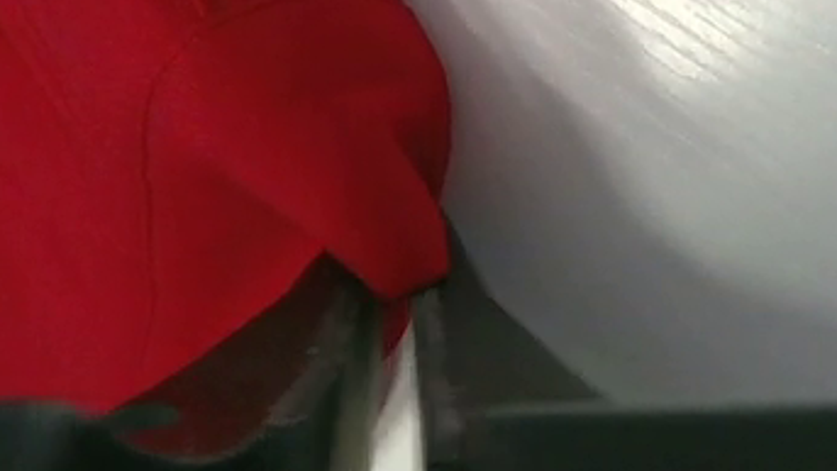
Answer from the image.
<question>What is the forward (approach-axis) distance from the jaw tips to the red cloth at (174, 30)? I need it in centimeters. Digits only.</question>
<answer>2.3</answer>
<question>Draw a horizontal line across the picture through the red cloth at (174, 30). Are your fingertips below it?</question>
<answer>yes</answer>
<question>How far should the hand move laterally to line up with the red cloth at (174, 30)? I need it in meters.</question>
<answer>0.035 left</answer>
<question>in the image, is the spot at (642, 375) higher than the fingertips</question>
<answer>no</answer>
